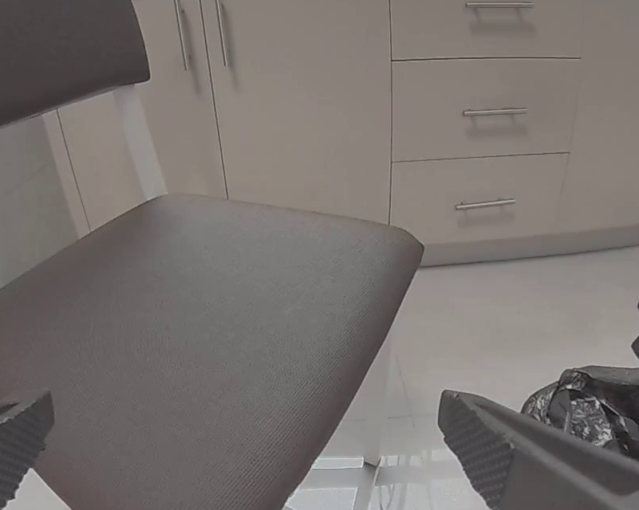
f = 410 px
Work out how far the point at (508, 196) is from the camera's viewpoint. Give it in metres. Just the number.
0.986
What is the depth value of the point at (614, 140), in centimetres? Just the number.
91.8
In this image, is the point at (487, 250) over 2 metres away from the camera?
No.
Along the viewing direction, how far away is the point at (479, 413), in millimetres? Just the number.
86
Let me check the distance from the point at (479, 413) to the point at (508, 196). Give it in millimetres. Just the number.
1013
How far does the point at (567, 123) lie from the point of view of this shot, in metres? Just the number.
0.886
